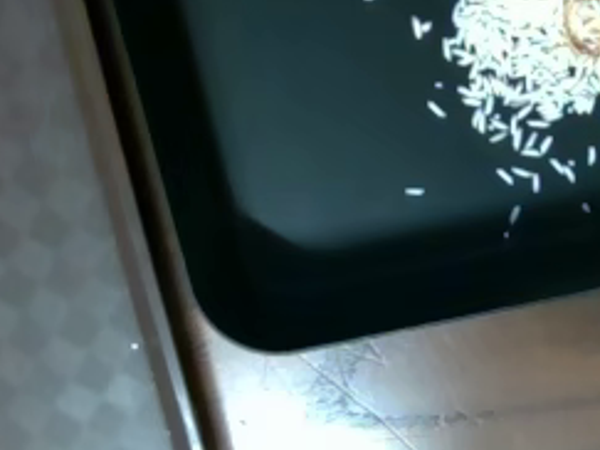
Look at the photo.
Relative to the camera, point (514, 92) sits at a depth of 26 cm.
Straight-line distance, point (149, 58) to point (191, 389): 11 cm.
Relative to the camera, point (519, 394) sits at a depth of 28 cm.
